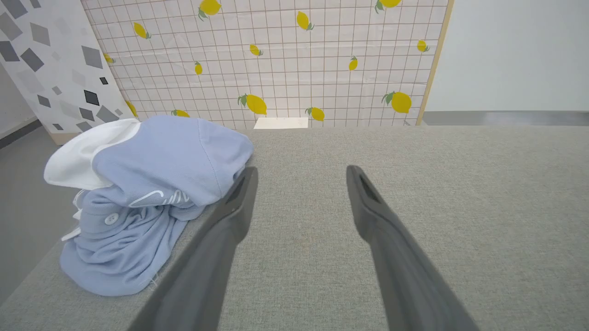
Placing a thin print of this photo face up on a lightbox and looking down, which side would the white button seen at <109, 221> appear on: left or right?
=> left
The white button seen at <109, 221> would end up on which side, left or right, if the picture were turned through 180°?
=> right
